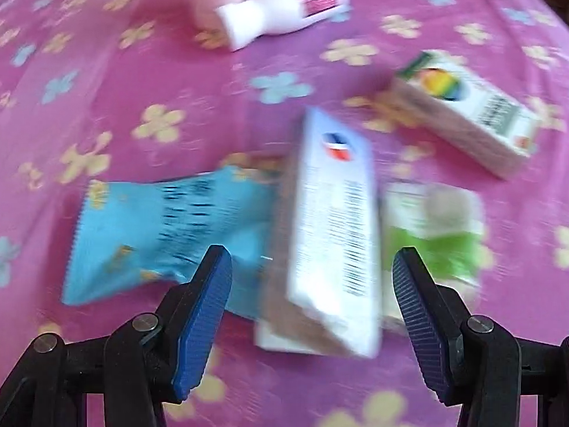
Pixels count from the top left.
Moving from the white-and-pink bottle at pixel <288, 6> to the blue wrapper at pixel <166, 232>, does the horizontal pixel coordinate increase? Format: JSON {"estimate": "no"}
Viewed from the camera, which direction does the white-and-pink bottle at pixel <288, 6> move if it trades places with the blue wrapper at pixel <166, 232>: right or left? Format: JSON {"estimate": "left"}
If a visual-servo error is the green-and-white wrapper at pixel <438, 220>'s pixel position minus the white printed packet at pixel <334, 220>'s, does the x part of that error point right or left? Format: JSON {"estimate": "right"}
Would the small carton at pixel <467, 122> get closer to the centre if the camera's view shifted right? Format: JSON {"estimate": "yes"}
To make 'the white-and-pink bottle at pixel <288, 6> is ___ the camera than the green-and-white wrapper at pixel <438, 220>' true, which would you put in the blank, closer to or farther from? Format: JSON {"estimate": "farther from"}
To drag a selection box from the center of the green-and-white wrapper at pixel <438, 220> to the center of the white-and-pink bottle at pixel <288, 6> in top-origin pixel coordinates, would the y displacement be positive or negative? Format: JSON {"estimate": "negative"}
